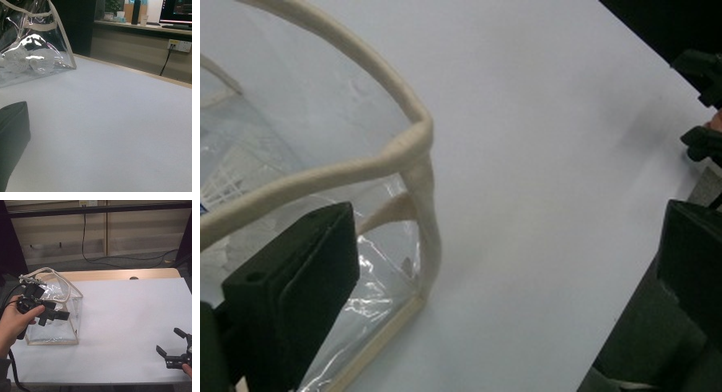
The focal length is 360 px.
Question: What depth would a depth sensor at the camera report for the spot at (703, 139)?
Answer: around 33.3 cm

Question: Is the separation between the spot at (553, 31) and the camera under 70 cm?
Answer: yes

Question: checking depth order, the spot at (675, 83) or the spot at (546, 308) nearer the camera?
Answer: the spot at (546, 308)

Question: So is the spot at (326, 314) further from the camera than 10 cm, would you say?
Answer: no

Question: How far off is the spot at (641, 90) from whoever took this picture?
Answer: around 49.5 cm

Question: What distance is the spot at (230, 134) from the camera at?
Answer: around 29.9 cm

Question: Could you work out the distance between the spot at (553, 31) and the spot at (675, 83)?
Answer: around 21.0 cm

